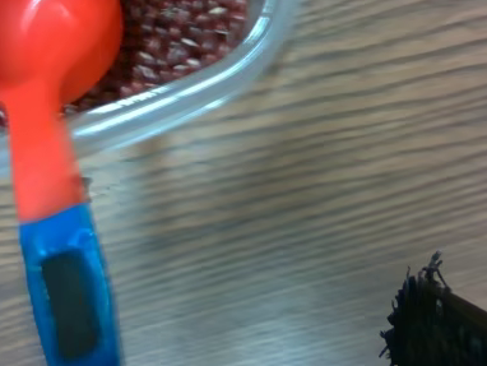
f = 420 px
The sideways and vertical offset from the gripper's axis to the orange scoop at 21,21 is 6.4 cm to the left and 5.0 cm up.
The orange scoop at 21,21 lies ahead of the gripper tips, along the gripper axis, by 8.1 cm.
